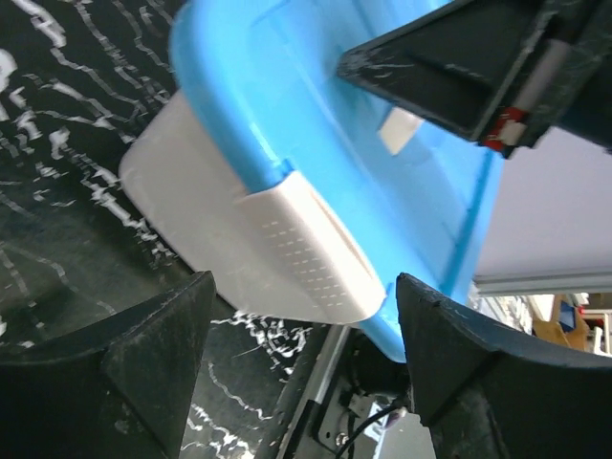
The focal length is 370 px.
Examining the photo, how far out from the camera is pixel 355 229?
0.623 ft

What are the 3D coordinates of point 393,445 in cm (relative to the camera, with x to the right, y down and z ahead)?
(10.9, 26.8, 46.6)

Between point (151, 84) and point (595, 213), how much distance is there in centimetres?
58.1

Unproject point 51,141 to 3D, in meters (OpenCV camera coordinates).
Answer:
(-0.181, -0.065, 0.261)

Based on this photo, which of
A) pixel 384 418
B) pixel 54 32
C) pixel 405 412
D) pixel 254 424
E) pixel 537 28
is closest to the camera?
pixel 537 28

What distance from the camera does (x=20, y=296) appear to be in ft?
0.771

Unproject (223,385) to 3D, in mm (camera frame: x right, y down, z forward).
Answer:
(-73, 132, 322)

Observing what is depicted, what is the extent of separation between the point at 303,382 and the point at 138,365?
33.1 cm

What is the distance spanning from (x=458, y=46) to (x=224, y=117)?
4.28 inches

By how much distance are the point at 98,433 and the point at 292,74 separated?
0.526 feet

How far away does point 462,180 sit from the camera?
0.300 metres

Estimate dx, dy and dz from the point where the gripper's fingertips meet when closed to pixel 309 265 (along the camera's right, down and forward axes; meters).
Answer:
(0.003, -0.005, 0.021)

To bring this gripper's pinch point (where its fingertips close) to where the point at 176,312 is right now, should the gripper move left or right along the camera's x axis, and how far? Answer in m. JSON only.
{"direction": "left", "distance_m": 0.036}

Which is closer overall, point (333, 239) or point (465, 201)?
point (333, 239)

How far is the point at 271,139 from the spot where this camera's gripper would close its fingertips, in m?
0.060

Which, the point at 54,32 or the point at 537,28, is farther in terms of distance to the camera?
the point at 54,32

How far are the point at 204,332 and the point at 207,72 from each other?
9.8 centimetres

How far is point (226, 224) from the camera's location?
0.766ft

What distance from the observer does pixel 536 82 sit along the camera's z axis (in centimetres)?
15.1

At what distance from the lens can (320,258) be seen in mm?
165

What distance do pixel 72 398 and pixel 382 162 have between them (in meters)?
0.196

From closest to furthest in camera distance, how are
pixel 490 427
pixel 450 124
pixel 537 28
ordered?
pixel 490 427
pixel 537 28
pixel 450 124

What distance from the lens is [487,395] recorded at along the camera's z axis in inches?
2.95

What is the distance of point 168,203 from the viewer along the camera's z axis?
0.263 metres

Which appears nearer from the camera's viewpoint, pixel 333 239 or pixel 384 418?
pixel 333 239

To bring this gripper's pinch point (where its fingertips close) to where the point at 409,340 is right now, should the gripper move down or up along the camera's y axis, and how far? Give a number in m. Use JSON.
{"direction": "down", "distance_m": 0.018}

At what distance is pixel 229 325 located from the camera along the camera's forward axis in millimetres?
336
